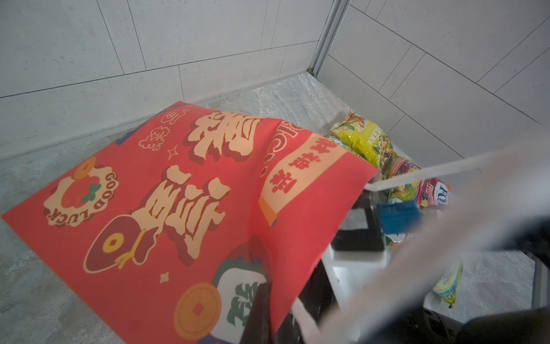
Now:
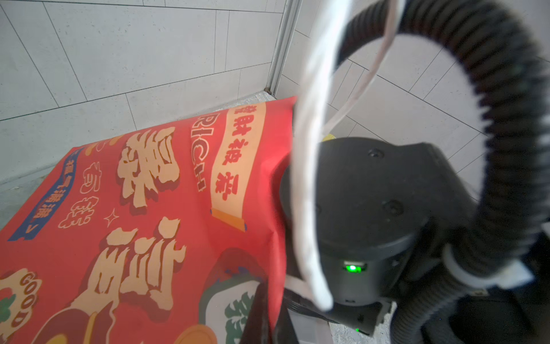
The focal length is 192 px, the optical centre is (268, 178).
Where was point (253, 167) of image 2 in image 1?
moved
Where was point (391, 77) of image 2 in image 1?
[456, 65]
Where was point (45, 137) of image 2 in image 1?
[111, 101]
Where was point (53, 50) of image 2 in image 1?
[124, 20]
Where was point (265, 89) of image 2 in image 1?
[307, 70]
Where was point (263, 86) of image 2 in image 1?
[306, 66]
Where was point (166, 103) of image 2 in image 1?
[213, 78]
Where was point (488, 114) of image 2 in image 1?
moved
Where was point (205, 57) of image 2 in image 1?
[253, 32]
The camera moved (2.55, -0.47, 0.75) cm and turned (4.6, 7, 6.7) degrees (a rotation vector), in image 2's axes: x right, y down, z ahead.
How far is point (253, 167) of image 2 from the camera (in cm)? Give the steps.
Same point in image 1: it moved, so can't triangulate
Estimated depth ≈ 9.8 cm
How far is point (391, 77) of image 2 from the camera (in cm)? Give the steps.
Same point in image 1: (456, 65)
Lens distortion: small, but non-square pixels can throw off triangulation
Estimated depth ≈ 51.5 cm
